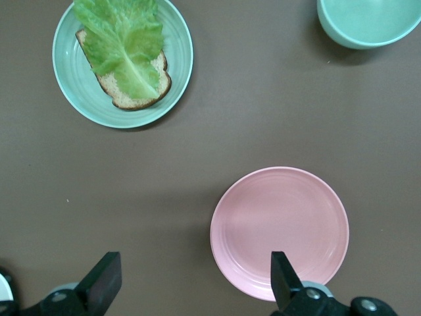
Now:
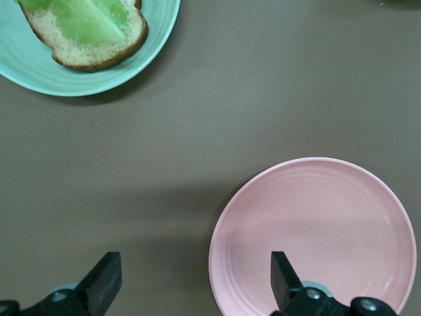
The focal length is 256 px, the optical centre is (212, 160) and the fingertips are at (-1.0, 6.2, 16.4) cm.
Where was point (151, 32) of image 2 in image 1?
[173, 84]
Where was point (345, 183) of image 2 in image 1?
[303, 184]
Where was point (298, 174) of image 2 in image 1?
[270, 177]
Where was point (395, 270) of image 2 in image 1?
[337, 243]
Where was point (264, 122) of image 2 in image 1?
[248, 142]
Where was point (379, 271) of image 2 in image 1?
[327, 244]
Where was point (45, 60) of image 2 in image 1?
[107, 104]
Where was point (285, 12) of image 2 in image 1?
[263, 68]
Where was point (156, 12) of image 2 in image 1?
[176, 71]
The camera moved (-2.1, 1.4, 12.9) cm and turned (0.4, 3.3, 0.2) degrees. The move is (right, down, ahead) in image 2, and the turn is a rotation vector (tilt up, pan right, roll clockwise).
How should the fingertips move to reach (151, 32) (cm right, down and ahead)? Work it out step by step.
In image 1: (173, 84)
Lens distortion: small
With the camera's turn undone = (173, 84) rotated by (-0.4, -3.3, -0.2) degrees = (158, 85)
Parallax in y = 85 - 32 = 53 px
Pixels from centre = 85 - 160 = -75 px
Depth = (focal length * move down - pixels from centre * move ahead) / parallax = (256 * 1.4 - (-75) * 12.9) / 53 = (358.4 - (-967.5)) / 53 = 1325.9 / 53 = 25.0 cm
Right of the camera: about -6.0 cm
Down from the camera: about -12.6 cm
Offset = (right, down, depth) - fingertips = (-6.0, -12.6, 25.0) - (-1.0, 6.2, 16.4) = (-5.0, -18.8, 8.6) cm
Is that point where the fingertips would close? no
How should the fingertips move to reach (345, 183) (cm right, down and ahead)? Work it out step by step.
In image 1: (303, 184)
Lens distortion: small
With the camera's turn undone = (303, 184) rotated by (-0.4, -3.3, -0.2) degrees = (287, 185)
Parallax in x = 287 - 345 = -58 px
Pixels from centre = 287 - 212 = 75 px
Depth = (focal length * move right - pixels from centre * move ahead) / parallax = (256 * (-2.1) - 75 * 12.9) / (-58) = (-537.6 - 967.5) / (-58) = -1505.1 / (-58) = 25.9 cm
Right of the camera = (x - centre x) * depth / focal length = (345 - 212) * 25.9 / 256 = 13.5 cm
Down from the camera = (y - centre y) * depth / focal length = (183 - 160) * 25.9 / 256 = 2.3 cm
Offset = (right, down, depth) - fingertips = (13.5, 2.3, 25.9) - (-1.0, 6.2, 16.4) = (14.5, -3.9, 9.5) cm
Is that point where the fingertips would close? no
